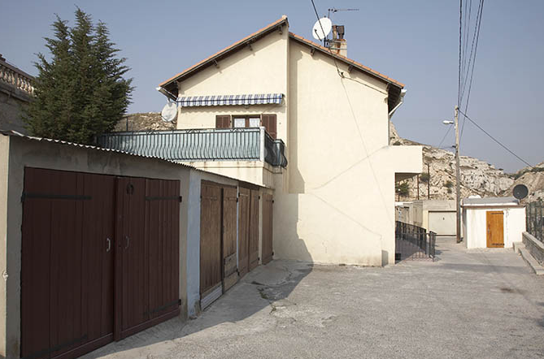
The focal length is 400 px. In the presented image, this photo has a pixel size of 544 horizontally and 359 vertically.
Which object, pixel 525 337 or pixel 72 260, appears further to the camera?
pixel 525 337

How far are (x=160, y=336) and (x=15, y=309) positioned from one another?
7.32ft

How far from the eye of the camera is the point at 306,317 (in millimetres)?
7125

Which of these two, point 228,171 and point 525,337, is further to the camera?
point 228,171

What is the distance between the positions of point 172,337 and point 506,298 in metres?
7.47

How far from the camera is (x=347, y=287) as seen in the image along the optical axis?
395 inches

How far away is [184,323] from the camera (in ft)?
21.0

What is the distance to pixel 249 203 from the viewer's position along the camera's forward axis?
35.6 ft

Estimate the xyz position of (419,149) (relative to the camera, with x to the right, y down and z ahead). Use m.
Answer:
(5.38, -1.11, 14.47)

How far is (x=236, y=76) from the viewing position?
51.9 feet

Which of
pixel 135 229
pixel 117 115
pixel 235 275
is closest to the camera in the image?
pixel 135 229

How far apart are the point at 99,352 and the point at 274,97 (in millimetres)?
11468

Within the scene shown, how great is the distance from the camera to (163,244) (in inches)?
242

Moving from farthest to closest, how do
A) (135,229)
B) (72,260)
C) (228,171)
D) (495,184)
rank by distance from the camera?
(495,184)
(228,171)
(135,229)
(72,260)

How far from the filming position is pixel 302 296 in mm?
8907

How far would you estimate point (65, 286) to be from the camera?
4434 mm

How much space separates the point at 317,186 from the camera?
15324 millimetres

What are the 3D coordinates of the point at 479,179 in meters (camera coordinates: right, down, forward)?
(37.31, 0.07, 70.94)

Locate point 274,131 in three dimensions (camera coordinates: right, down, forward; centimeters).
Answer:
(10, -180, 1516)

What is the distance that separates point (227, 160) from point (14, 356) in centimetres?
913

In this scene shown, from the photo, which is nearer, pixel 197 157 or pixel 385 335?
pixel 385 335

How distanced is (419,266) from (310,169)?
5366 millimetres

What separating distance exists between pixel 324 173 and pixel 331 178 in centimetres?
34
